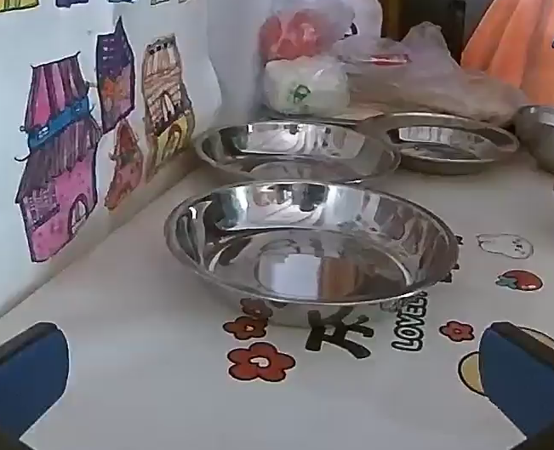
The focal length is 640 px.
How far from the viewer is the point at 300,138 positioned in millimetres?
550

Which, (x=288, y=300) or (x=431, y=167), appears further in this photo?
(x=431, y=167)

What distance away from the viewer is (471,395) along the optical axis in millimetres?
278

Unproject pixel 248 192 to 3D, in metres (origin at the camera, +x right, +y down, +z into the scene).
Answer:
(-0.018, -0.020, 0.395)

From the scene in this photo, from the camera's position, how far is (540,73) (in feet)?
3.349

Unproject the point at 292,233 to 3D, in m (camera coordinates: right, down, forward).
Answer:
(0.010, 0.006, 0.417)

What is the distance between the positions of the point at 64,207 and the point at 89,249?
0.037 meters

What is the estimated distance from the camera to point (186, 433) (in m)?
0.249

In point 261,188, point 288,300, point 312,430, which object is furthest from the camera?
point 261,188

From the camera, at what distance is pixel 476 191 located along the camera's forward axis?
525mm

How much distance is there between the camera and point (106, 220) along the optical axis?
0.414m

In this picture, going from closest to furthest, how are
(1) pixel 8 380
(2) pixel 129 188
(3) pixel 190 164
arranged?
1. (1) pixel 8 380
2. (2) pixel 129 188
3. (3) pixel 190 164

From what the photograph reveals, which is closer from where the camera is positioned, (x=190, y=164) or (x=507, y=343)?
(x=507, y=343)

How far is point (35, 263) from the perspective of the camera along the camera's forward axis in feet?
1.126

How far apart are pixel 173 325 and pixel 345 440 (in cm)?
11.4

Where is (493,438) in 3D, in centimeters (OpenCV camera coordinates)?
(9.2, 9.2, 25.1)

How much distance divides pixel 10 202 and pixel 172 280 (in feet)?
0.337

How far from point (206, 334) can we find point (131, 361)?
43mm

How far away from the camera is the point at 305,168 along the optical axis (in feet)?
1.713

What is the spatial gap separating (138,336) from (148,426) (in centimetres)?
6.7

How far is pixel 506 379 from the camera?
0.119 meters

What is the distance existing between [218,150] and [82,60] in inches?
7.20

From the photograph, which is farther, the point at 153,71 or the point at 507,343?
the point at 153,71
